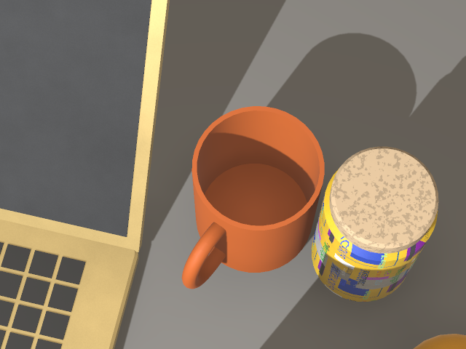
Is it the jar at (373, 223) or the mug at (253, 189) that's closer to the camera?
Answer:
the jar
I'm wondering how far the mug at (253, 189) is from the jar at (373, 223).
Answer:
15.4 centimeters
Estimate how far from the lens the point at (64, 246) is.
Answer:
75.9 centimeters
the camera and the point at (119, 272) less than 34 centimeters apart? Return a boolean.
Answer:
false
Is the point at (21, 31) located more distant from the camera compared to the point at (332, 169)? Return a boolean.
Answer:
false
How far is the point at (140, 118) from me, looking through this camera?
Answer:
69.7 centimeters
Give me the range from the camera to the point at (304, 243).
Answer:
76.7 centimeters
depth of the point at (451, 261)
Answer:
77.3 centimeters
